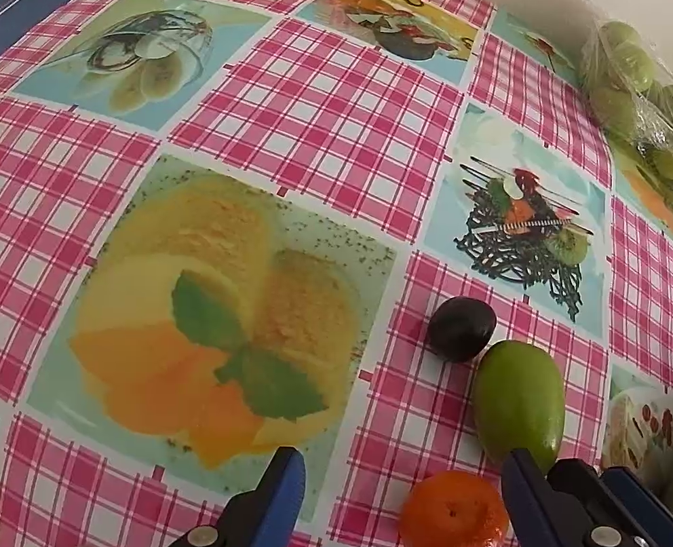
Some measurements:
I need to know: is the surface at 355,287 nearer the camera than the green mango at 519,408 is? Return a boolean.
false
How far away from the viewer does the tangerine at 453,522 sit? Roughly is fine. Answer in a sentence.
The estimated depth of the tangerine at 453,522 from the camera is 4in.
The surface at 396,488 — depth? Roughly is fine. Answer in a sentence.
Relative to the camera, the surface at 396,488 sits at a depth of 5in.
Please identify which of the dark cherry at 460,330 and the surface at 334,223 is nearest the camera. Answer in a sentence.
Of the surface at 334,223 and the dark cherry at 460,330, the one nearer the lens is the dark cherry at 460,330.
